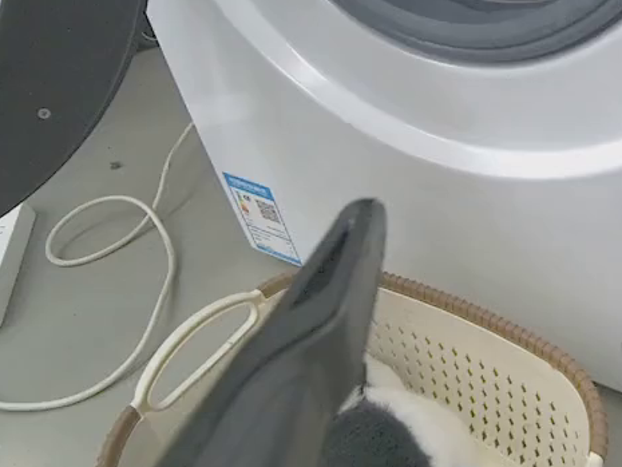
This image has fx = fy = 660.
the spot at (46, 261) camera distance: 37.2 in
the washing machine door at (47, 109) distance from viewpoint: 20.3 in
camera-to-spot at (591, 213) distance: 16.0 in
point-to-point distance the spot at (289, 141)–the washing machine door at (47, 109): 7.0 in
